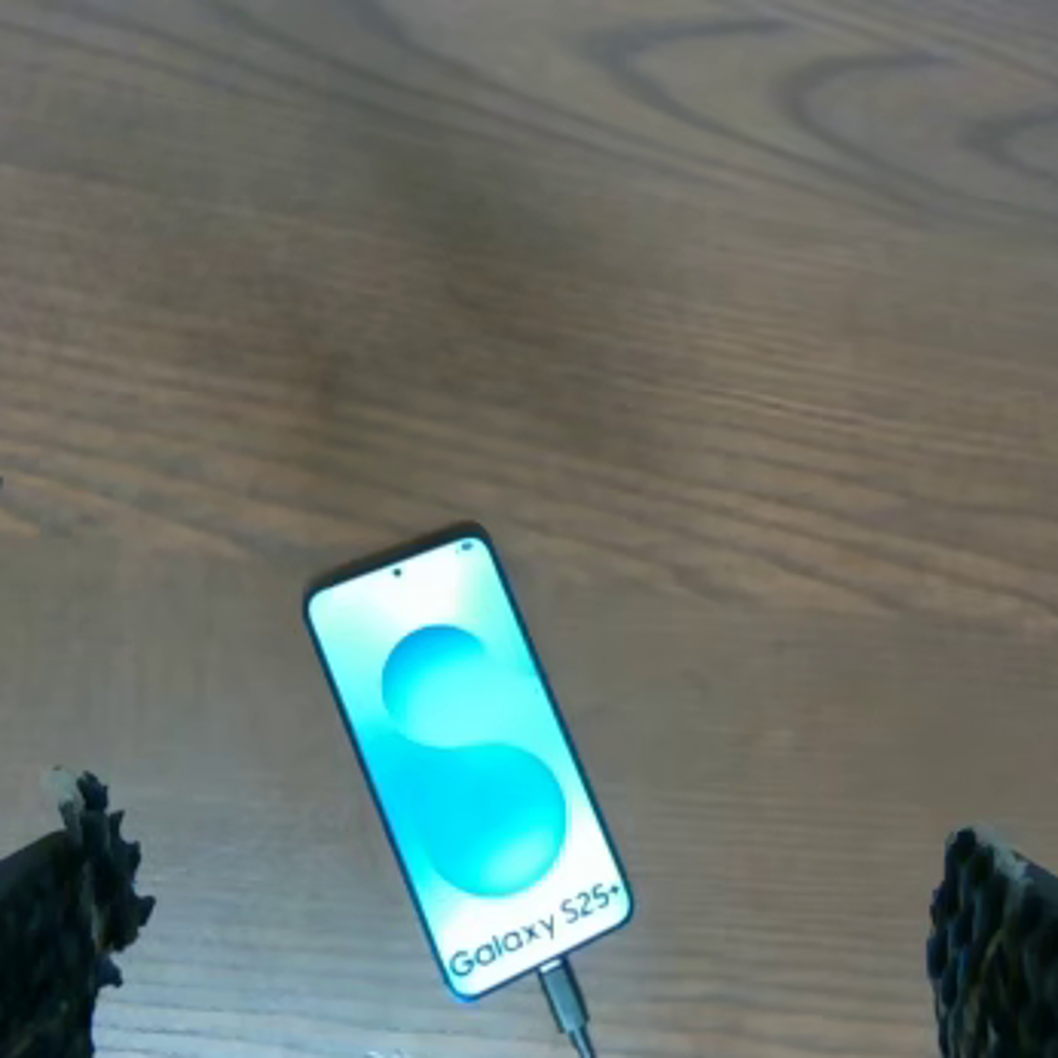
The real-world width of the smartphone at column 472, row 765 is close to 7.3 centimetres.
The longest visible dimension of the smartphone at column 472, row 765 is 16.1 centimetres.
